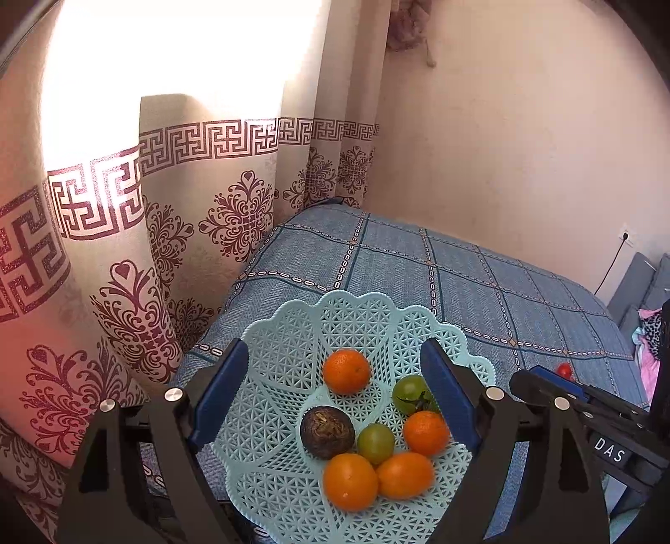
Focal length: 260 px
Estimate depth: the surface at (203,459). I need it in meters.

0.133 m

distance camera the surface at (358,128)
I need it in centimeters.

63.3 cm

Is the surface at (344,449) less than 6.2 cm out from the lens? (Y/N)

N

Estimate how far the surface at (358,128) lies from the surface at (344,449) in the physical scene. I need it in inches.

28.3 in

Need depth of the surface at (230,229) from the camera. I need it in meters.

0.333 m

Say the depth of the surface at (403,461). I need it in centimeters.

13.4 cm

